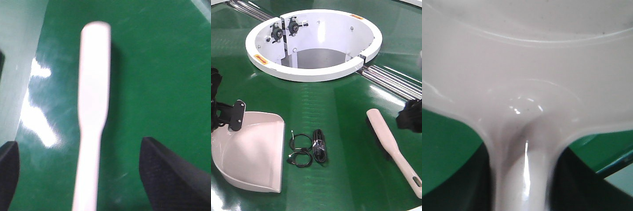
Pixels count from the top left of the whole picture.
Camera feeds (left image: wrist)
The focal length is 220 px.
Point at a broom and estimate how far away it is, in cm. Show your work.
Pixel: (93, 80)
Opposite edges: (78, 117), (106, 118)
Span in the image = √((106 - 78)² + (118 - 117)²) = 28 px
True span ≈ 3.5 cm
Depth = focal length · true span / span in the image = 220 · 3.5 / 28 = 27.5 cm
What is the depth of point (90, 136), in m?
0.26
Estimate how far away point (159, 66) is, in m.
0.33
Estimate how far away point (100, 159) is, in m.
0.31
